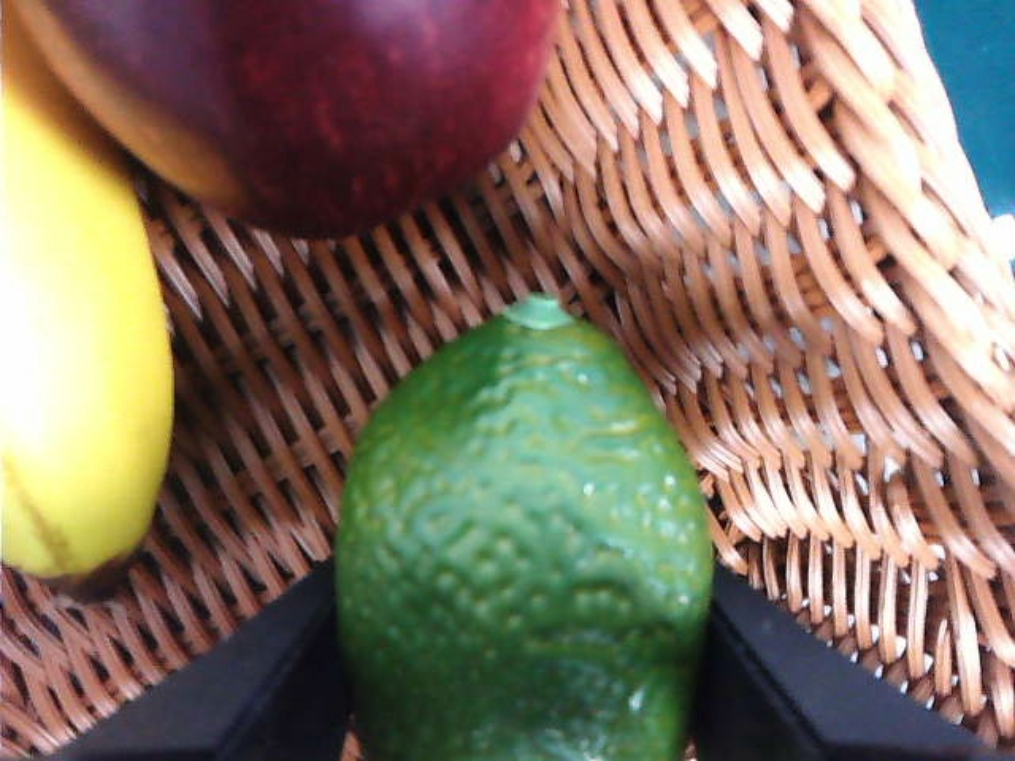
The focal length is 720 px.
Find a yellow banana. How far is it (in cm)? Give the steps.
Location: (72, 351)
Endpoints: (87, 146), (87, 574)
Span in the image = 574 - 146 = 428 px
Actual span ≈ 6.0 cm
Distance = focal length * actual span / span in the image = 720 * 6.0 / 428 = 10.1 cm
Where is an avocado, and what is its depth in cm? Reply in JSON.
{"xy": [524, 541], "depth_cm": 7.7}
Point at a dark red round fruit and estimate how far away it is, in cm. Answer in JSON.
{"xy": [303, 95], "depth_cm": 7.7}
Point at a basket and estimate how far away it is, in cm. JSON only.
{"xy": [825, 317], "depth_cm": 10.4}
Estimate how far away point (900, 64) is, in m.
0.085
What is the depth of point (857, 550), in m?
0.124
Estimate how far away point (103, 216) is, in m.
0.100
